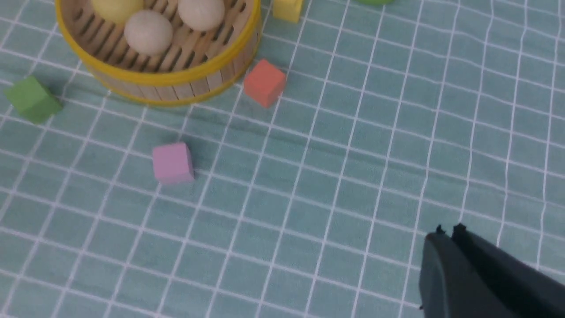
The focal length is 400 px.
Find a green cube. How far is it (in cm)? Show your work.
Location: (36, 104)
Edge pixels: (17, 111), (46, 89)
Size in the image = √((46 − 17)² + (111 − 89)²) = 36 px
True size ≈ 4.0 cm
Depth = focal length × true size ÷ size in the image = 400 × 4.0 ÷ 36 = 44.4 cm
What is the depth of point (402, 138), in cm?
47.8
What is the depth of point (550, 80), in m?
0.502
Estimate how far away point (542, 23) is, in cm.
52.7
